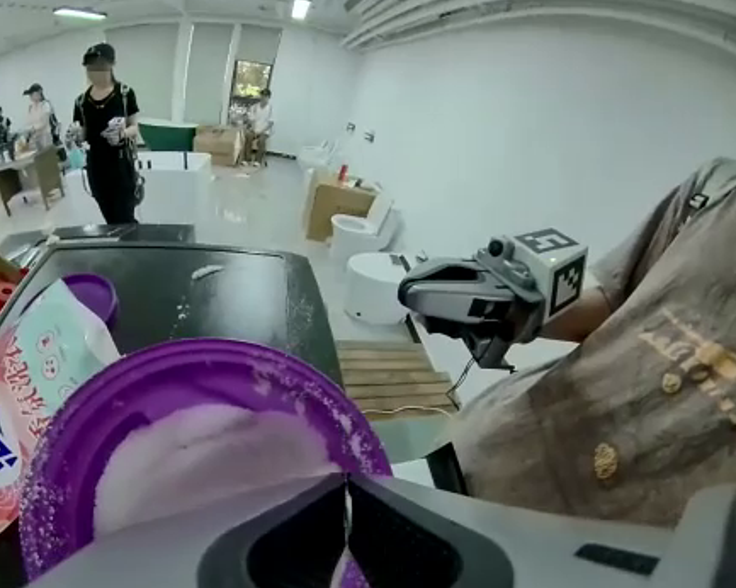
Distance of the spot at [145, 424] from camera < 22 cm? Yes.
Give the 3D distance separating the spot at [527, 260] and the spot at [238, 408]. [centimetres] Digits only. 27.6
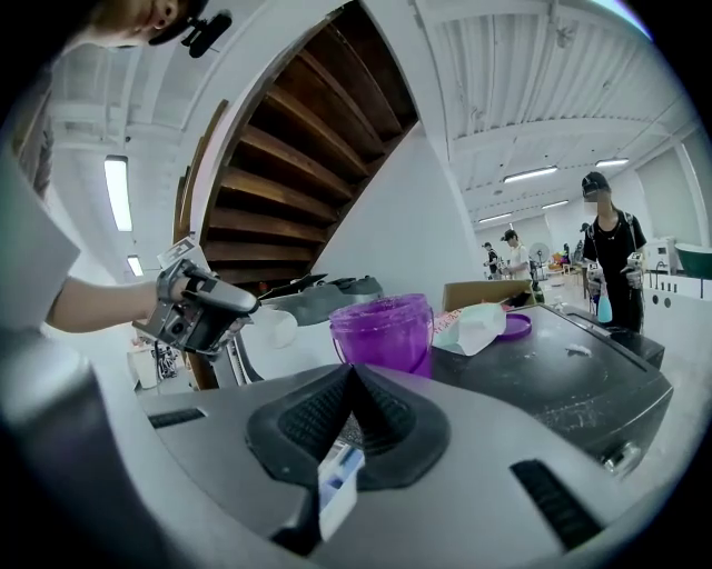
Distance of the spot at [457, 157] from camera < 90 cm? No.
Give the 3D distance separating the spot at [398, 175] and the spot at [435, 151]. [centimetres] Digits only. 44.1
